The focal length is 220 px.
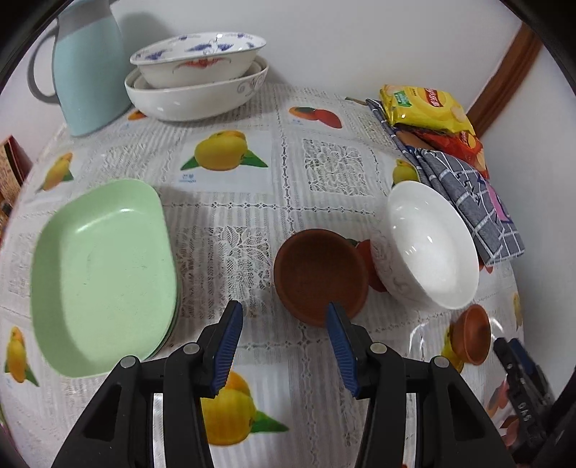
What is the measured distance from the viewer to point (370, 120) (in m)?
0.330

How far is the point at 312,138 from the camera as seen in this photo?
0.831ft

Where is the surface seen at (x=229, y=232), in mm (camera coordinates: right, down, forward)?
(-45, -15, 181)

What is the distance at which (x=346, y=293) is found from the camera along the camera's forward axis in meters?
0.155

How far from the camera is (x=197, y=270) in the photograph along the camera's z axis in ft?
0.535

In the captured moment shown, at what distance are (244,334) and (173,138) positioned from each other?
0.229 meters

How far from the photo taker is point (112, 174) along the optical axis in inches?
7.02

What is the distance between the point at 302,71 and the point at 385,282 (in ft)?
1.305

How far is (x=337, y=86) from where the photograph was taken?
0.349m

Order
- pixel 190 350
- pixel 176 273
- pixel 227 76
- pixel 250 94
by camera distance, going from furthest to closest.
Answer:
pixel 250 94
pixel 227 76
pixel 176 273
pixel 190 350

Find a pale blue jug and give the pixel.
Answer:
(90,72)

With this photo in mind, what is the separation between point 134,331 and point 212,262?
82 mm

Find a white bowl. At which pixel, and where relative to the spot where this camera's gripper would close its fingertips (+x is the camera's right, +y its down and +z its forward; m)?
(432,245), offset (0.156, -0.040, 0.065)

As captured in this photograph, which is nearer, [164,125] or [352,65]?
[164,125]

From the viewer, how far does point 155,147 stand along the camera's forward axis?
0.668 feet

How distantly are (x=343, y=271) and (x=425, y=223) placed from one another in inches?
4.54

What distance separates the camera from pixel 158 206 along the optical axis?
135 millimetres

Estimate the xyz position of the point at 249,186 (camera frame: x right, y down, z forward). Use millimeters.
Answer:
(-33, -61, 204)

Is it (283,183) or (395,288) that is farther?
(283,183)

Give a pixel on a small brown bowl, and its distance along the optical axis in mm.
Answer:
(320, 277), 158 mm
